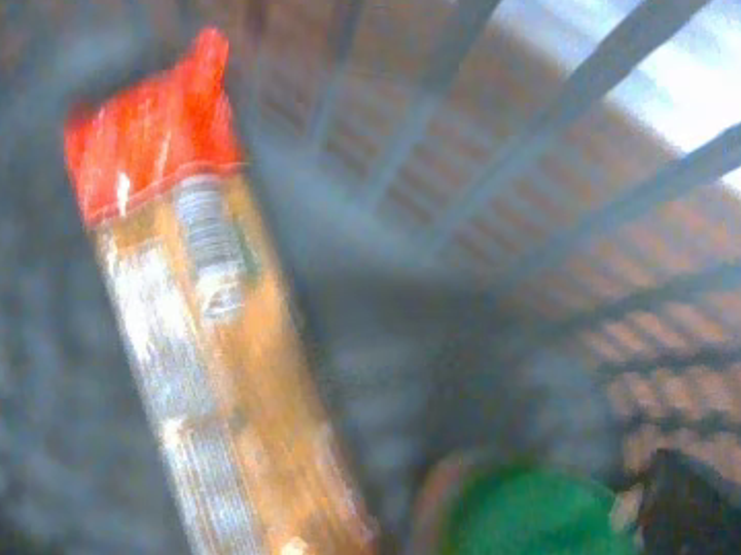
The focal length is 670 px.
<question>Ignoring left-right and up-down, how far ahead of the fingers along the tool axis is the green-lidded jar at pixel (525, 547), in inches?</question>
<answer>3.9</answer>
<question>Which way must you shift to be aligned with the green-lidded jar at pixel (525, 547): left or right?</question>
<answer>right</answer>
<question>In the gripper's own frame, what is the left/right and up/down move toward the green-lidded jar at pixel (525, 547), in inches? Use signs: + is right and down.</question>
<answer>2.9, 5.0</answer>
